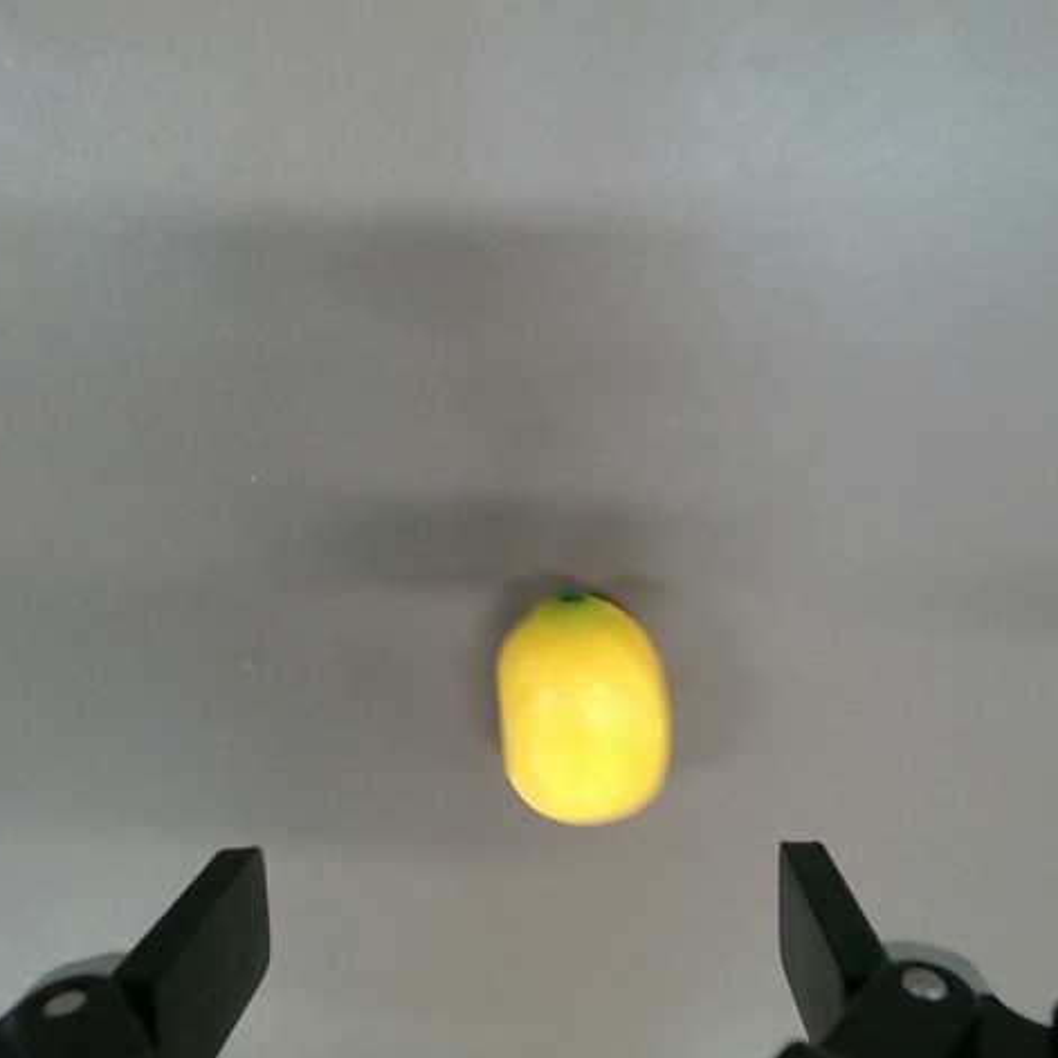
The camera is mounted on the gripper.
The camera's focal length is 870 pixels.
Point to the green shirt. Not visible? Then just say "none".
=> none
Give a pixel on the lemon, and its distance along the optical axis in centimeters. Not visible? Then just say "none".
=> (580, 708), 29.7 cm
